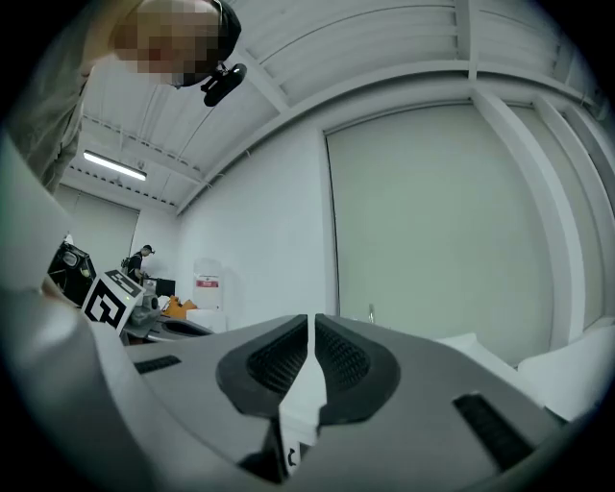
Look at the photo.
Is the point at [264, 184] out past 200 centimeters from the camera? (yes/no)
No
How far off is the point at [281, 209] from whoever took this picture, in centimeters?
111.6 centimeters
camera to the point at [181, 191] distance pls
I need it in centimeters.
242.0 centimeters
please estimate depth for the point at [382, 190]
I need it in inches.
35.3 inches
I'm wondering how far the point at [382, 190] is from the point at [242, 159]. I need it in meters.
1.804 meters
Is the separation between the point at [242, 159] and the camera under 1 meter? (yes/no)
No
